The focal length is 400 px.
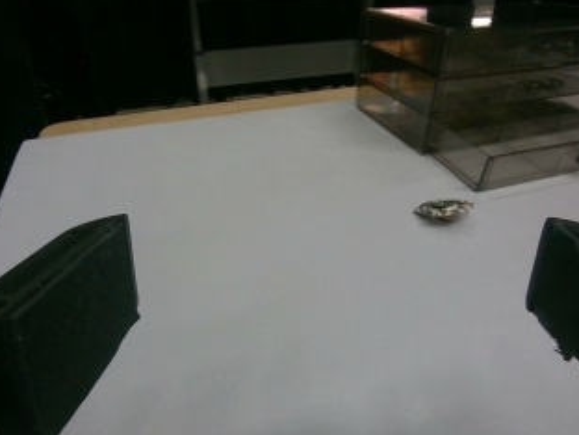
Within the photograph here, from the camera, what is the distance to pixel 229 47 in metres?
1.793

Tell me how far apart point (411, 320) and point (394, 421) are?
0.186 ft

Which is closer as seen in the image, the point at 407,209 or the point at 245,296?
the point at 245,296

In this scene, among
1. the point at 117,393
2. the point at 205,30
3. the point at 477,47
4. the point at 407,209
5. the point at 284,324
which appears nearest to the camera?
the point at 117,393

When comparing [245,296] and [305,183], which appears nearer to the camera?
[245,296]

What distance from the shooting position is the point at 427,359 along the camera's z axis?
0.192 metres

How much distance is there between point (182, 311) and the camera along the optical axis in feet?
0.716

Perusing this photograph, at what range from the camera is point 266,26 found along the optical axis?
177.8cm

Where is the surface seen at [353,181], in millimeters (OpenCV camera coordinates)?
(52, -30, 329)

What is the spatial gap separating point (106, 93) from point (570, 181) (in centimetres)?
179.8

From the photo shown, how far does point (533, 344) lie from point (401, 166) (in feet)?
0.615

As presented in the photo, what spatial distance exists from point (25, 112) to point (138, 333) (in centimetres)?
131.4

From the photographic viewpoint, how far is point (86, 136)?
0.408 m

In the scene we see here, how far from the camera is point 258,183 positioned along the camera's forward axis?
12.95 inches

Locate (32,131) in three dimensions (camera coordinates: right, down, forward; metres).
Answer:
(-0.806, -0.271, 1.263)

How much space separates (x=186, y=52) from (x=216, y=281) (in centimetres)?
174.5

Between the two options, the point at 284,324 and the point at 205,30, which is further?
the point at 205,30

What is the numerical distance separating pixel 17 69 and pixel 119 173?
3.664 ft

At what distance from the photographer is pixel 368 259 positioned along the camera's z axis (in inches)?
9.90

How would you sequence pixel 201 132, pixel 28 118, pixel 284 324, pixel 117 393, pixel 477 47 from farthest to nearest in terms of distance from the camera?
1. pixel 28 118
2. pixel 201 132
3. pixel 477 47
4. pixel 284 324
5. pixel 117 393

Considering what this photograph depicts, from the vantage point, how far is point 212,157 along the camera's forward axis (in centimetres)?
36.7

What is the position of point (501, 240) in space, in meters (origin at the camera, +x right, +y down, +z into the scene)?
(0.141, 0.015, 0.265)

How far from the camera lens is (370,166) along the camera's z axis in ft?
1.149
